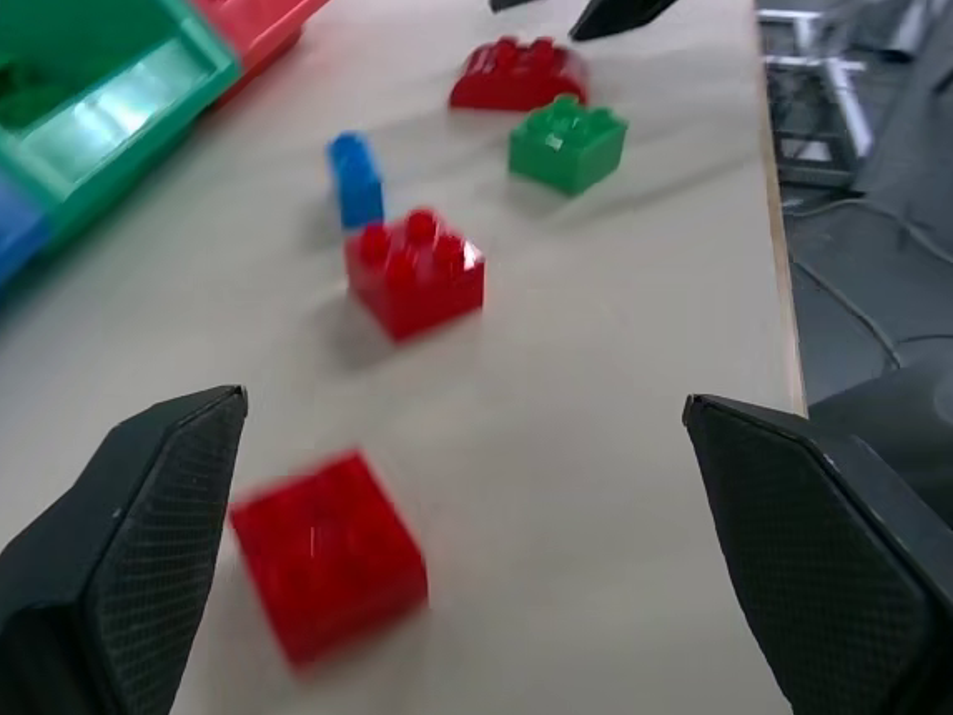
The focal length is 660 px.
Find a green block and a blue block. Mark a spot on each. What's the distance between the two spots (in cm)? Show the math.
Green block: pixel (566, 145), depth ≈ 23.9 cm
Blue block: pixel (356, 177), depth ≈ 22.9 cm
Difference in the image plane ≈ 7.7 cm
Depth difference = 23.9 − 22.9 = 1.0 cm
Total distance = √(difference in the image plane² + depth difference²) = √(7.7² + 1.0²) = 7.8 cm
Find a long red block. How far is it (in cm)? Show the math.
Location: (333, 559)
Opposite edges: (292, 479), (367, 633)
Span in the image = √((367 − 292)² + (633 − 479)²) = 171 px
Actual span ≈ 3.5 cm
Depth = focal length × actual span ÷ span in the image = 660 × 3.5 ÷ 171 = 13.5 cm
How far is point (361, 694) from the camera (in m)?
0.126
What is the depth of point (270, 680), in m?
0.129
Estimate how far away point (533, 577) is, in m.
0.141
